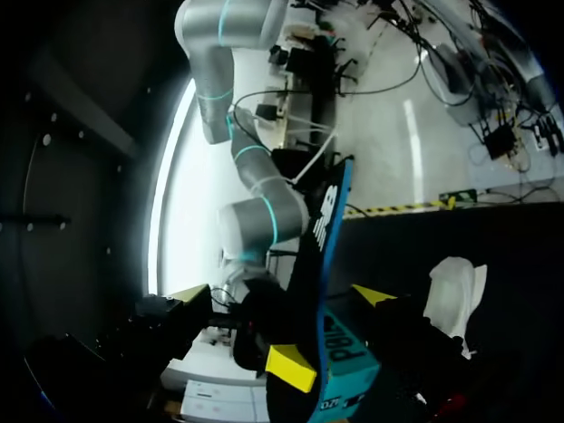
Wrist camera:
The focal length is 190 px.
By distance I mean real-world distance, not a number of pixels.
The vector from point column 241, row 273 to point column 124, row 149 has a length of 2.82 metres.
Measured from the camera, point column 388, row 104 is 1.43 metres away.
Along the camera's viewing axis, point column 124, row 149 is 1.88 metres out.
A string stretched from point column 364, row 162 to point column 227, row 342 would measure 3.60 metres.
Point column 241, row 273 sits 0.27 metres from the camera.
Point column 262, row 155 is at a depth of 0.45 metres.
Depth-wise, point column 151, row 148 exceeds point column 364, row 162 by 0.61 metres.
